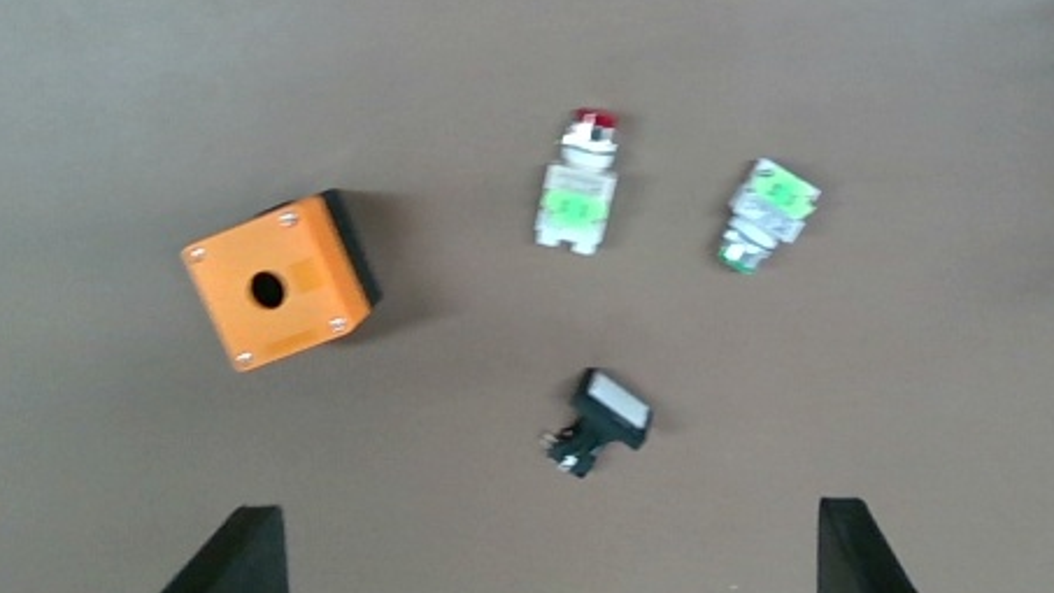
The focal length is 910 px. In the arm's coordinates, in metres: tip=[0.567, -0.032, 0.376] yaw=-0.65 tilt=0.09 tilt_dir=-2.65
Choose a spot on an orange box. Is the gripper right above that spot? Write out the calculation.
Orange box: pixel (285, 282)
Going straight down, the gripper lands at: (621, 177)
Gap right in the picture ~ -0.185 m
Gap up in the picture ~ -0.047 m
Picture right, in the arm's axes = (cos(yaw), sin(yaw)) = (cos(-0.65), sin(-0.65)) = (0.796, -0.605)
Picture up, in the arm's axes = (-sin(yaw), cos(yaw)) = (0.605, 0.796)
Move = gap right * picture right + gap up * picture up = -0.185 * (0.796, -0.605) + (-0.047) * (0.605, 0.796) = (-0.176, 0.075) m
Goal = tip + move = (0.567, -0.032) + (-0.176, 0.075) = (0.391, 0.043) m
Distance to move = sqrt((-0.176)**2 + 0.075**2) = 0.191 m
Lined up (within 0.02 m)? 0.191 >= 0.02, so no
